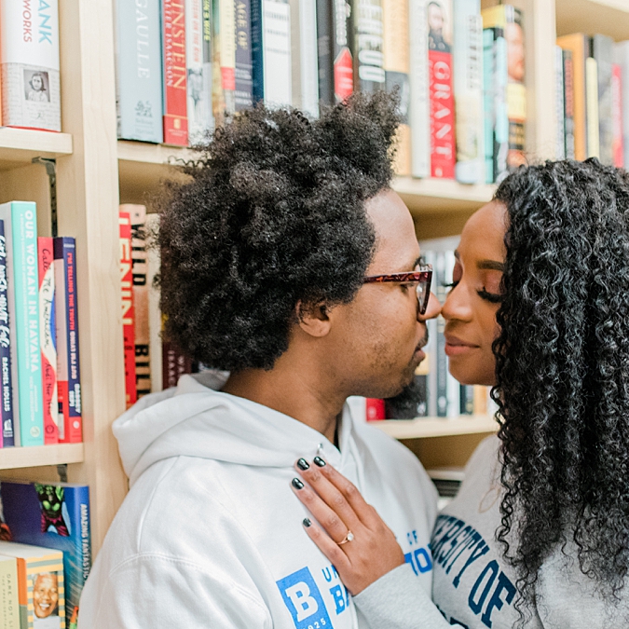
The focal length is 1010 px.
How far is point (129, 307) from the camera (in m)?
1.23
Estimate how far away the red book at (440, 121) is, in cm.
145.5
